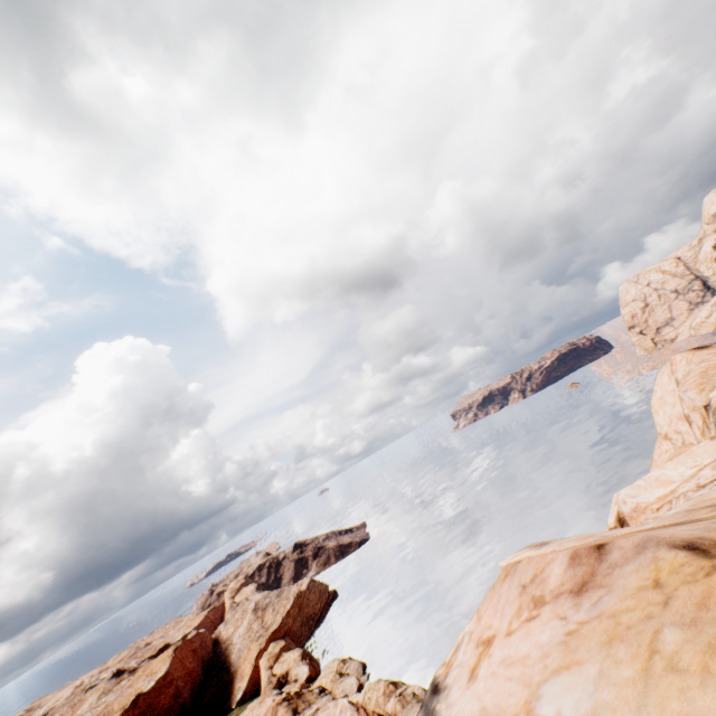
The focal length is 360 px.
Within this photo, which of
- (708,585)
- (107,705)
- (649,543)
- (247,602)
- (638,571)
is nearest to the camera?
(708,585)

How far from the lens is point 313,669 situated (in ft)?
169

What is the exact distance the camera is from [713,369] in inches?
841

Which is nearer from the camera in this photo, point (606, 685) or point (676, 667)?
point (676, 667)

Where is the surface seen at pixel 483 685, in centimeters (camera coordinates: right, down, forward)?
(146, 379, 414)

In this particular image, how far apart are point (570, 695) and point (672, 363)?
35056 mm

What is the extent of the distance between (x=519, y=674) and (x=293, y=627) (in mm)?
75237

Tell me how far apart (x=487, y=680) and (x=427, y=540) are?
275ft

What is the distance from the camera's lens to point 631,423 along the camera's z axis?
77625 mm

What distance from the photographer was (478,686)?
423 centimetres

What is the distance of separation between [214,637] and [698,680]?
100171 mm

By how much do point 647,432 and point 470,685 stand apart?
85.0 m

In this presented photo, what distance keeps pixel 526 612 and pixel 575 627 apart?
1406mm

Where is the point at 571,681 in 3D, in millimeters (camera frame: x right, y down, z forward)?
(1786, 2714, 3000)

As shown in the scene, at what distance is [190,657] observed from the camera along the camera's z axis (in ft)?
204

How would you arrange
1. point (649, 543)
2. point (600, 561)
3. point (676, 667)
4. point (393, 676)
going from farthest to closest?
point (393, 676) > point (600, 561) > point (649, 543) > point (676, 667)

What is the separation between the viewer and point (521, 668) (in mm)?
3770

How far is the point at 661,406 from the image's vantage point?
97.7 feet

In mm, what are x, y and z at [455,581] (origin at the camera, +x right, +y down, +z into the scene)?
(15338, 34971, 56094)

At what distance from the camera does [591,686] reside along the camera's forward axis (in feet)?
9.12

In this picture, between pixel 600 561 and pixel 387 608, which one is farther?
pixel 387 608

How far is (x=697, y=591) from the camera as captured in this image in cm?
269

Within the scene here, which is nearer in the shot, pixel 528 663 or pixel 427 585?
pixel 528 663
